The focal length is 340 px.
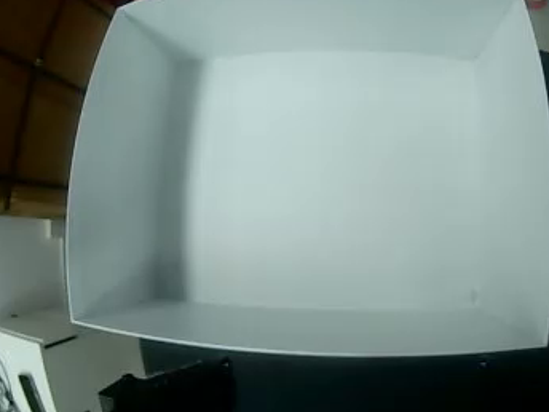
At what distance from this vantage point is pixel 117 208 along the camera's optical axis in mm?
318

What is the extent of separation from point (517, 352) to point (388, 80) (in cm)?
34.1

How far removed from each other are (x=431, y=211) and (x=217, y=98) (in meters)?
0.273

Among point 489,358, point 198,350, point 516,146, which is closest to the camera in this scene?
point 516,146

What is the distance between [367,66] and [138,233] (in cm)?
31.2

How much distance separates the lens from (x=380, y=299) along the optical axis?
1.047 ft

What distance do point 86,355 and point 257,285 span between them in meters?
0.943

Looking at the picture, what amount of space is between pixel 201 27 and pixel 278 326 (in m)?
0.312

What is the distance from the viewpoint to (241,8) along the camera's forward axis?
29.4cm

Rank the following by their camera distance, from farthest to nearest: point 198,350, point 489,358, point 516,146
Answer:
point 198,350, point 489,358, point 516,146

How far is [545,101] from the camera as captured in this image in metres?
0.177

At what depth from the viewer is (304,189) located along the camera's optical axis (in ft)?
1.147

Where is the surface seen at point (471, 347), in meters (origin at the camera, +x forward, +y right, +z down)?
(0.184, 0.130, 0.095)

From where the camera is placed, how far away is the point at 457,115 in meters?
0.321

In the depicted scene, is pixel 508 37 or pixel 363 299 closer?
pixel 508 37

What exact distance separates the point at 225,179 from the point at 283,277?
0.402ft

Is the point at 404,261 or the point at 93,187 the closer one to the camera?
the point at 93,187

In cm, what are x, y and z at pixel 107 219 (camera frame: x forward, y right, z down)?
(30.4, -16.6, 0.9)

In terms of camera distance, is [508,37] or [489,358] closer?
[508,37]

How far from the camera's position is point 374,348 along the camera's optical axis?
203 millimetres

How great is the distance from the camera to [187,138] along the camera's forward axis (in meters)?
0.388

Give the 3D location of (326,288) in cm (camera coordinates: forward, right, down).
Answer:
(33.3, 5.2, 8.3)

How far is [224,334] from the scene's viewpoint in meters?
0.241
